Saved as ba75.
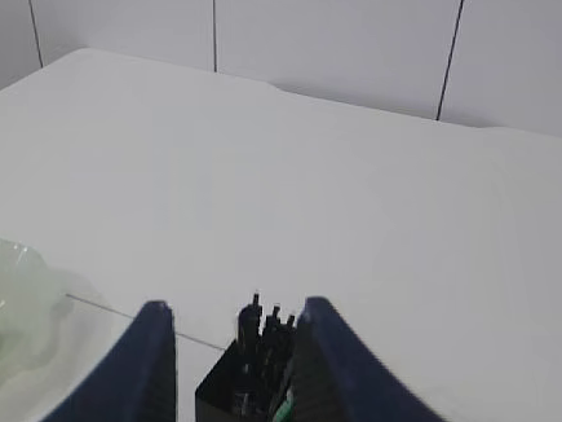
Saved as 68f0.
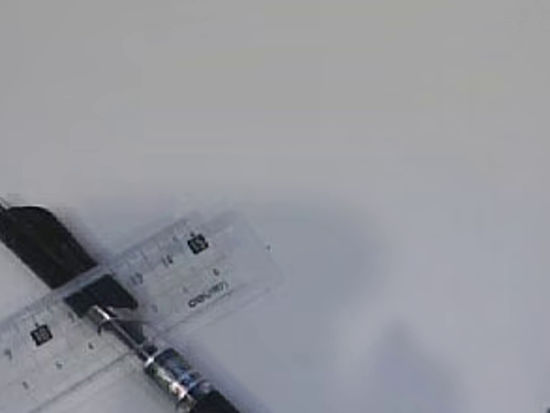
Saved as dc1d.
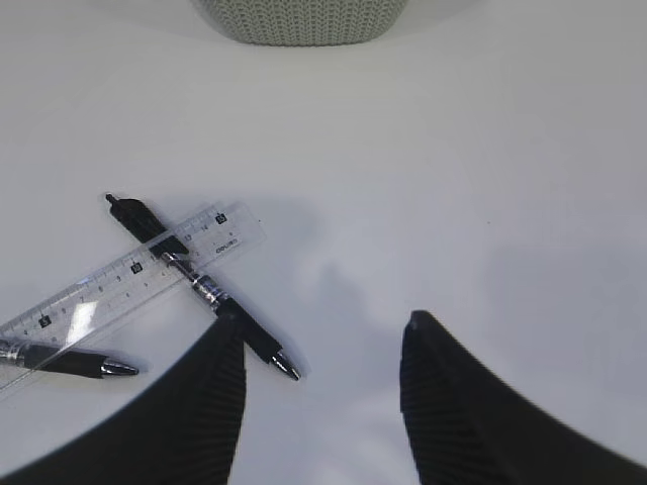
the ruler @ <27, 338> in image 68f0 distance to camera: 270mm.
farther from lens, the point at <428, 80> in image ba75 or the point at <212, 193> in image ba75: The point at <428, 80> in image ba75.
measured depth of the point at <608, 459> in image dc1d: 64mm.
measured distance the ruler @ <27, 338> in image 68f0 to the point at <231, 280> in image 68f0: 59mm.
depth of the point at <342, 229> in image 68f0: 284mm.
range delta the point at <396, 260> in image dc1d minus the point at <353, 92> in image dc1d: -43mm.
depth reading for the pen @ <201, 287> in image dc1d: 255mm.
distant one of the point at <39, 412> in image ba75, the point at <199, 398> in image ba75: The point at <39, 412> in image ba75.
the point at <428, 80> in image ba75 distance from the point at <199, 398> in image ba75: 717mm.
